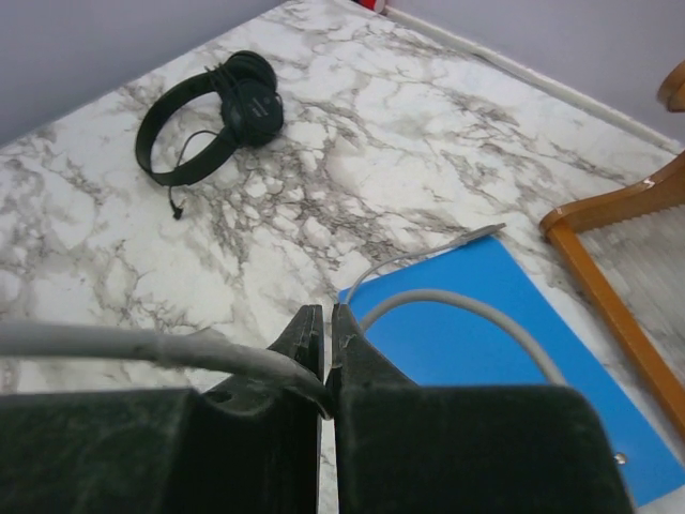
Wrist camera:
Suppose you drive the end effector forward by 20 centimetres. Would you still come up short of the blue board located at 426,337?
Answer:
no
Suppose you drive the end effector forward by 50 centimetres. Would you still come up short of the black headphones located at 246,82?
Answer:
no
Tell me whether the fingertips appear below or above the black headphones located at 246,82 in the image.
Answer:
In the image, the fingertips are below the black headphones located at 246,82.
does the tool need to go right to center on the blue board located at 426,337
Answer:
yes
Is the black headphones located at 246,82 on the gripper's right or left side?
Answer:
Left, judging by the image.
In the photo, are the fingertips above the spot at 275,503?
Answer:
Yes.
